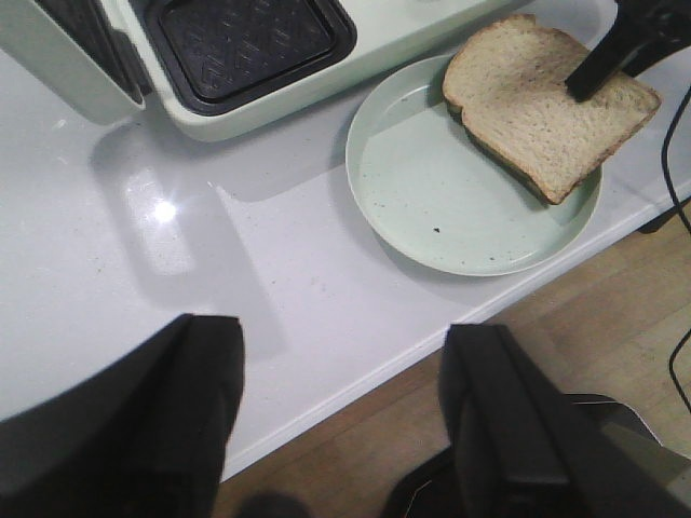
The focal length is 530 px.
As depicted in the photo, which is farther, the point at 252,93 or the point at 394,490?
the point at 394,490

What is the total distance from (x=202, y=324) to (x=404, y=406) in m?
1.070

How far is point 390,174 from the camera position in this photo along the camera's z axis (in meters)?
0.402

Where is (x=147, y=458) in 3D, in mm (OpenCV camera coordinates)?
(-28, 31, 75)

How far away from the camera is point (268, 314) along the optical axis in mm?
370

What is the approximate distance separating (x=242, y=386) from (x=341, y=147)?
320 millimetres

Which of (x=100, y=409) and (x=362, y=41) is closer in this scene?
(x=100, y=409)

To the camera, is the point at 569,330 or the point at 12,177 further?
the point at 569,330

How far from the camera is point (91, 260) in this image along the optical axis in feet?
1.268

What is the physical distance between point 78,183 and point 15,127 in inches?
3.12

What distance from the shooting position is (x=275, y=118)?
1.297ft

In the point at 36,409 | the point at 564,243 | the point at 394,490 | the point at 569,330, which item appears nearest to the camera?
the point at 36,409

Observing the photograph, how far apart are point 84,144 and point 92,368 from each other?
0.179 metres

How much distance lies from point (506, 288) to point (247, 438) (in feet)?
0.659

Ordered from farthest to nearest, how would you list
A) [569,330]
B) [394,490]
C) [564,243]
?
[569,330]
[394,490]
[564,243]

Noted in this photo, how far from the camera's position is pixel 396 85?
1.377 feet

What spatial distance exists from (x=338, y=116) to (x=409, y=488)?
2.777 feet

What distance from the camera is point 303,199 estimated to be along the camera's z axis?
402mm

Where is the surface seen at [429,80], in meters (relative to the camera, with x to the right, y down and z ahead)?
(0.067, -0.125, 0.429)

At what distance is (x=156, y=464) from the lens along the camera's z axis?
7.4 cm

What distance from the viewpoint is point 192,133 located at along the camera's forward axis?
372 millimetres

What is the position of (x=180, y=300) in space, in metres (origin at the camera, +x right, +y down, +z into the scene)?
(-0.117, 0.046, 0.374)

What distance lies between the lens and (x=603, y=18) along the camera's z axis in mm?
461
